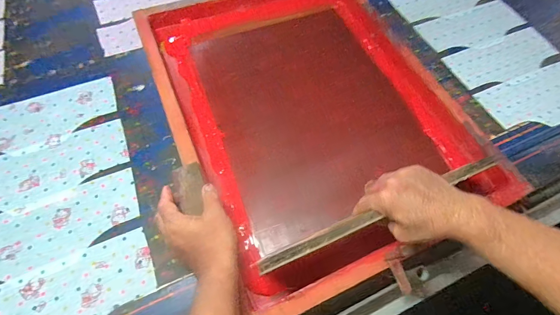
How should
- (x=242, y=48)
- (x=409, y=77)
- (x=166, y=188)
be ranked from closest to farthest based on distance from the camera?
(x=166, y=188), (x=409, y=77), (x=242, y=48)

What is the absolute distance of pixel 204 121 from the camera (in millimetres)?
655

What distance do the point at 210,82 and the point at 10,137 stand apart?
382 mm

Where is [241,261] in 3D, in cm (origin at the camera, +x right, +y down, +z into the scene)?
(-5.6, 16.1, 51.1)

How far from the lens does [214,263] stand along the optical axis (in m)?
0.42

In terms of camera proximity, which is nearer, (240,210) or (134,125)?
(240,210)

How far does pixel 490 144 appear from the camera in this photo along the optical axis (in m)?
0.55

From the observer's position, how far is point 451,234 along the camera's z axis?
1.214 feet

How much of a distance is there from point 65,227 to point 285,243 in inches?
14.22

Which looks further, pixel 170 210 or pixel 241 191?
pixel 241 191

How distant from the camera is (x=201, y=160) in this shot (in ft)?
2.00

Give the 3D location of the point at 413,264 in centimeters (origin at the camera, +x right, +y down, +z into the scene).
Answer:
(22.1, 17.6, 51.2)

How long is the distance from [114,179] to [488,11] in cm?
96.8

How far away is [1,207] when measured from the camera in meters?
0.60

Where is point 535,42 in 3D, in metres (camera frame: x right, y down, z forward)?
(0.641, -0.288, 0.733)

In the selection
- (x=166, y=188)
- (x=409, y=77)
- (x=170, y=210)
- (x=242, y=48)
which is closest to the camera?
(x=170, y=210)

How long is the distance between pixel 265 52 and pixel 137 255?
48.1 centimetres

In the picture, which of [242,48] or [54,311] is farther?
[242,48]

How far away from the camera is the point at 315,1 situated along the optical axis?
0.83 meters

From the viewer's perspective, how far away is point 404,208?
39.4cm

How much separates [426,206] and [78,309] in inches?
20.23

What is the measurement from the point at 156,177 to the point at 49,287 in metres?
0.21

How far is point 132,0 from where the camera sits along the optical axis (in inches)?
34.94
